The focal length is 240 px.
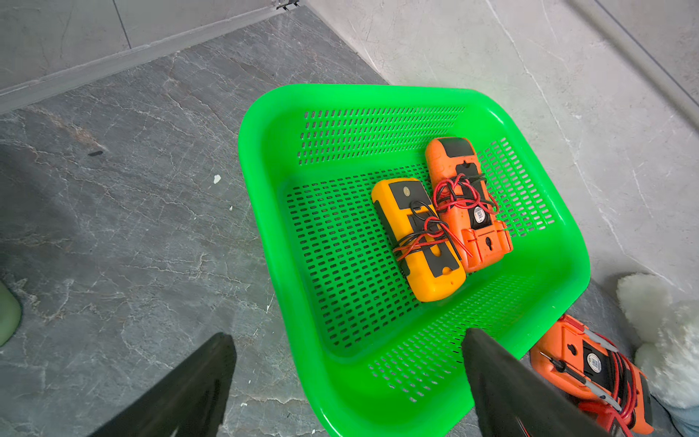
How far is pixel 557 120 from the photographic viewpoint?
37.0cm

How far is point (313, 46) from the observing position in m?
0.401

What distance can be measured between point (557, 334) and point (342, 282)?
0.973 ft

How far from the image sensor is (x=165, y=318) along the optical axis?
7.77 inches

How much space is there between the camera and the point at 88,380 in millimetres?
169

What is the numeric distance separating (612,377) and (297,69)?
580mm

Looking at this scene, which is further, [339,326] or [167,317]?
[339,326]

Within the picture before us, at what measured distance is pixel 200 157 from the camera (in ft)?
0.849

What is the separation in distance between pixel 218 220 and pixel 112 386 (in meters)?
0.132

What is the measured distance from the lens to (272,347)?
0.217 metres

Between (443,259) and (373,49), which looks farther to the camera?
(373,49)

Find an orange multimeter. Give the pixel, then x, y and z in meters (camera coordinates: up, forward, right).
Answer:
[464,204], at (0.005, 0.311, 0.147)

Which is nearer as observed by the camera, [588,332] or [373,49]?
[588,332]

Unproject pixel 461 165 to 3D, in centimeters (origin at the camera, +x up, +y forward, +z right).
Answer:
(5.3, 32.4, 14.8)

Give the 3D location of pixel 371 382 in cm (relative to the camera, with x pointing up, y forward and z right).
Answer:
(-13.1, 19.7, 1.8)

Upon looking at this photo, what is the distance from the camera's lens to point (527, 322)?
8.62 inches

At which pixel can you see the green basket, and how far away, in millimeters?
[264,189], 170 millimeters

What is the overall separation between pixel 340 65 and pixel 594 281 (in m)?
0.620

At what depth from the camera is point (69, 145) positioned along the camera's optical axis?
0.218 meters
